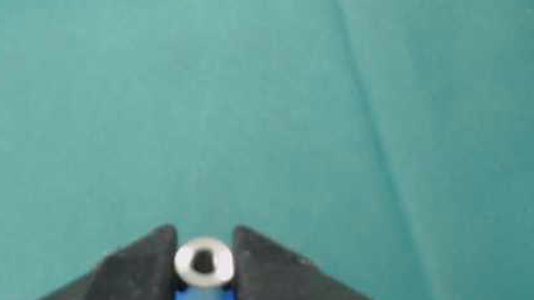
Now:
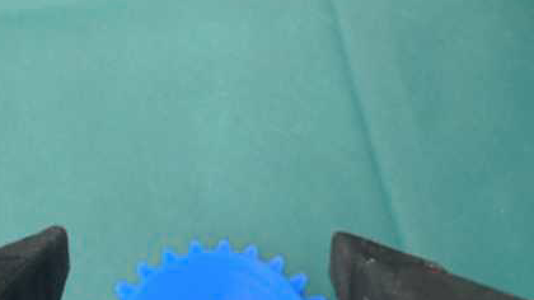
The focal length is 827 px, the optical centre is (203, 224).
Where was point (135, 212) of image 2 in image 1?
[106, 212]
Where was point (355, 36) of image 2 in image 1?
[357, 12]
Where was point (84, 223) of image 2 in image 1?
[47, 224]
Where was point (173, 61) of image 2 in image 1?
[151, 40]
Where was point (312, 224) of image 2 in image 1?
[310, 225]
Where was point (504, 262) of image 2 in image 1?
[532, 268]
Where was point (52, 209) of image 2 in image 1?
[10, 209]
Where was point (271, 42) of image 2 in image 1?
[262, 19]
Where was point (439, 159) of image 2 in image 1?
[455, 150]
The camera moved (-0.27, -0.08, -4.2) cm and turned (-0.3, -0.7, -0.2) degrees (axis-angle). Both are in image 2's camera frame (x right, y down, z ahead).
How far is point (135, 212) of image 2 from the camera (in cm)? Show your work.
Match in image 1: (106, 212)
Lens distortion: small
Corrected for the turn = (106, 212) rotated by (0.3, 0.7, 0.2) degrees = (116, 207)
Shift in x = 116 - 135 = -19 px
Pixels from centre = 116 - 203 = -87 px
Depth = (focal length * move right - pixels from centre * move ahead) / shift = (827 * (-0.27) - (-87) * (-4.2)) / (-19) = (-223.29 - 365.4) / (-19) = -588.69 / (-19) = 31.0 cm
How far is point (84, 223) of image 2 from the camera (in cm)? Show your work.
Match in image 1: (47, 224)
Lens distortion: small
Corrected for the turn = (47, 224) rotated by (0.3, 0.7, 0.2) degrees = (57, 219)
Shift in x = 57 - 84 = -27 px
Pixels from centre = 57 - 203 = -146 px
Depth = (focal length * move right - pixels from centre * move ahead) / shift = (827 * (-0.27) - (-146) * (-4.2)) / (-27) = (-223.29 - 613.2) / (-27) = -836.49 / (-27) = 31.0 cm
